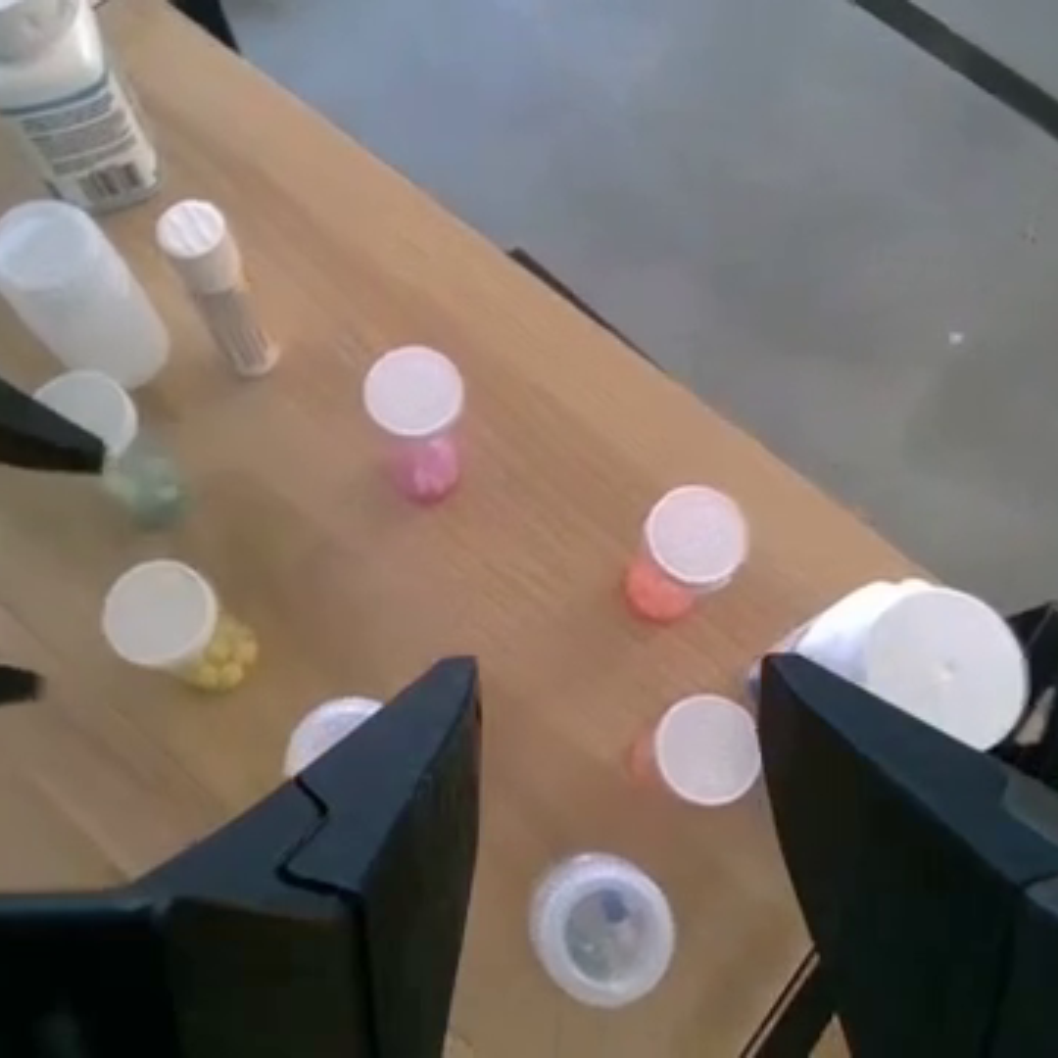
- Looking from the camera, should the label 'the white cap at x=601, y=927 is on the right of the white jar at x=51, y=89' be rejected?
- No
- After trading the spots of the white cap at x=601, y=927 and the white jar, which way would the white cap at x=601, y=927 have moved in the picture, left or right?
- Left
